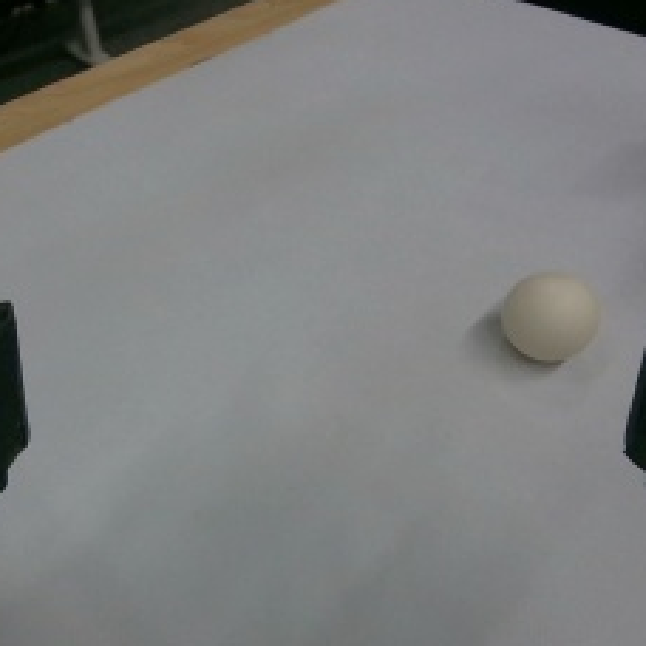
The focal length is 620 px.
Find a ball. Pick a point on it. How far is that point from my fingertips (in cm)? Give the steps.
Where the fingertips would meet: pixel (321, 347), depth ≈ 11.4 cm
Ball: pixel (548, 315), depth ≈ 26.0 cm
Ahead = object depth − fingertip depth = 26.0 − 11.4 = 14.6 cm
Right of the fingertips ≈ 10.9 cm
Down from the fingertips ≈ -0.3 cm
Distance = √(ahead² + right² + down²) = √(14.6² + 10.9² + (-0.3)²) = 18.2 cm
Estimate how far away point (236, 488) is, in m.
0.24
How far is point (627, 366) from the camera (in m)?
0.28
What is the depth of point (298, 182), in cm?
38.0
